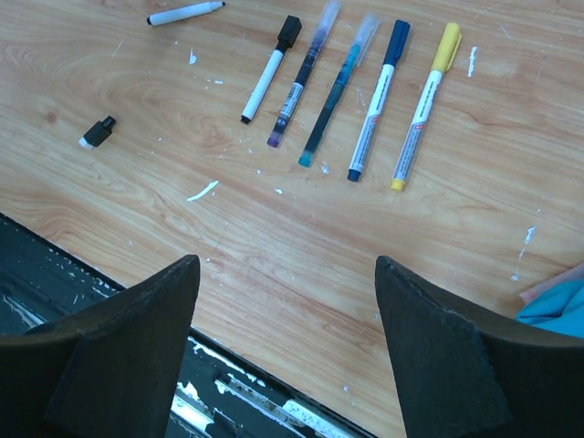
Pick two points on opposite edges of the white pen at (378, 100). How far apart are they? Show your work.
True size ~ 14.0 cm
Edges: (353, 181), (404, 21)
Apparent size = sqrt((404 - 353)**2 + (181 - 21)**2) = 168 px
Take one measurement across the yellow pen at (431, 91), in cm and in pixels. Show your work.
True size ~ 14.1 cm
Edges: (396, 189), (456, 24)
Apparent size = sqrt((456 - 396)**2 + (189 - 24)**2) = 176 px
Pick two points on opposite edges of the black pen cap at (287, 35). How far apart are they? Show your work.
True size ~ 3.2 cm
Edges: (280, 51), (297, 17)
Apparent size = sqrt((297 - 280)**2 + (51 - 17)**2) = 38 px
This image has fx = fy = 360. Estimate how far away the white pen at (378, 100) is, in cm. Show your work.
Depth = focal length * true size / apparent size = 360 * 14.0 / 168 = 30.0 cm
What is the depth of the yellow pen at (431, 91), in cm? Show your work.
Depth = focal length * true size / apparent size = 360 * 14.1 / 176 = 28.8 cm
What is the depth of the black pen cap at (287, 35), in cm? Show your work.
Depth = focal length * true size / apparent size = 360 * 3.2 / 38 = 30.3 cm
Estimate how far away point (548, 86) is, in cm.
26.4
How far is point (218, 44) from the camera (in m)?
0.343
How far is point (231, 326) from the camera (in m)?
0.295
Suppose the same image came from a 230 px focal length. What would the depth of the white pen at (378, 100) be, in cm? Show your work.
Depth = focal length * true size / apparent size = 230 * 14.0 / 168 = 19.2 cm
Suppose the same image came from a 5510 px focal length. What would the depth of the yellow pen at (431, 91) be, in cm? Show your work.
Depth = focal length * true size / apparent size = 5510 * 14.1 / 176 = 441.4 cm
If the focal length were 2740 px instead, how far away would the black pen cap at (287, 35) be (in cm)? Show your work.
Depth = focal length * true size / apparent size = 2740 * 3.2 / 38 = 230.7 cm
